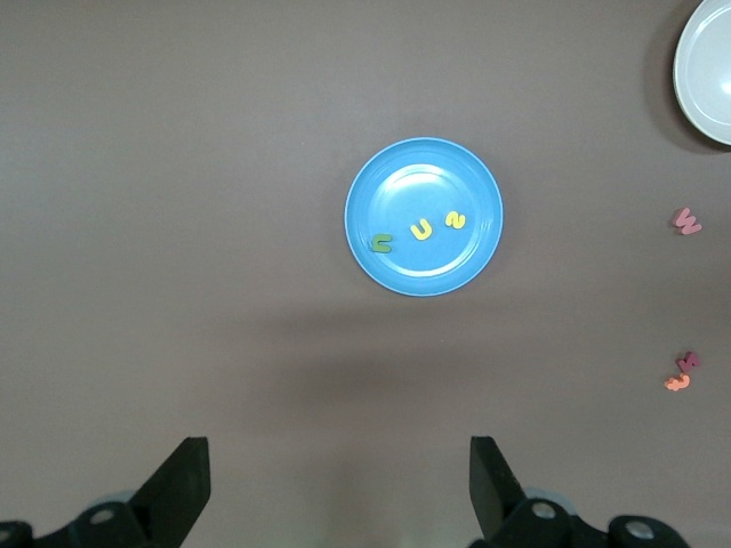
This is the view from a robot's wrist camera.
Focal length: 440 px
TCP line-up move for the blue plate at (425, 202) (cm) = right: 8, up: 12
distance camera to the blue plate (cm) = 57
